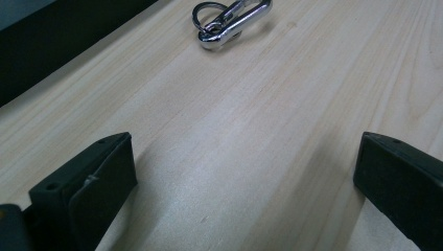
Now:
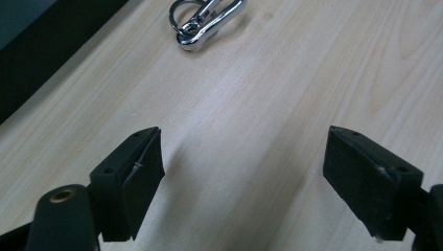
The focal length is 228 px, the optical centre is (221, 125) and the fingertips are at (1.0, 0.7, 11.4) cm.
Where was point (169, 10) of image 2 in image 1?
[192, 13]
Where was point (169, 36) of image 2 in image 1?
[191, 36]
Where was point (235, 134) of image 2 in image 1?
[259, 134]
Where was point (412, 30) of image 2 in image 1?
[442, 44]
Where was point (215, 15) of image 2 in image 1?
[238, 20]
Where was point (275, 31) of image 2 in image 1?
[299, 38]
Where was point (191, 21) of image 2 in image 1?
[215, 21]
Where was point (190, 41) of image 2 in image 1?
[212, 38]
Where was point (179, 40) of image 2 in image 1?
[200, 38]
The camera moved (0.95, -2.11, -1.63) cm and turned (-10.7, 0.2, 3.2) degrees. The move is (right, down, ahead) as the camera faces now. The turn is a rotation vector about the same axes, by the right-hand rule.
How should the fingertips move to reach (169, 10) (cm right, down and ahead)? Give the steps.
Same point in image 1: (192, 13)
Lens distortion: small
Corrected for the turn = (192, 13) rotated by (10.7, -0.2, -3.2) degrees = (179, -44)
Shift in y = -44 - 10 = -54 px
Pixels from centre = -44 - 125 = -169 px
Depth = (focal length × move down - pixels from centre × move ahead) / shift = (228 × (-2.11) - (-169) × (-1.63)) / (-54) = (-481.08 - 275.47) / (-54) = -756.55 / (-54) = 14.0 cm
Right of the camera = (x - centre x) × depth / focal length = (169 - 221) × 14.0 / 228 = -3.2 cm
Down from the camera = (y - centre y) × depth / focal length = (10 - 125) × 14.0 / 228 = -7.1 cm
From the fingertips = (right, down, depth) - fingertips = (-3.2, -7.1, 14.0) - (1.0, 0.7, 11.4) = (-4.2, -7.8, 2.6) cm
Between the fingers? no
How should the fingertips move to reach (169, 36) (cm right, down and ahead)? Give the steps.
Same point in image 1: (191, 36)
Lens distortion: small
Corrected for the turn = (191, 36) rotated by (10.7, -0.2, -3.2) degrees = (181, -16)
Shift in y = -16 - 36 = -52 px
Pixels from centre = -16 - 125 = -141 px
Depth = (focal length × move down - pixels from centre × move ahead) / shift = (228 × (-2.11) - (-141) × (-1.63)) / (-52) = (-481.08 - 229.83) / (-52) = -710.91 / (-52) = 13.7 cm
Right of the camera = (x - centre x) × depth / focal length = (169 - 221) × 13.7 / 228 = -3.1 cm
Down from the camera = (y - centre y) × depth / focal length = (36 - 125) × 13.7 / 228 = -5.3 cm
From the fingertips = (right, down, depth) - fingertips = (-3.1, -5.3, 13.7) - (1.0, 0.7, 11.4) = (-4.1, -6.0, 2.3) cm
Between the fingers? no
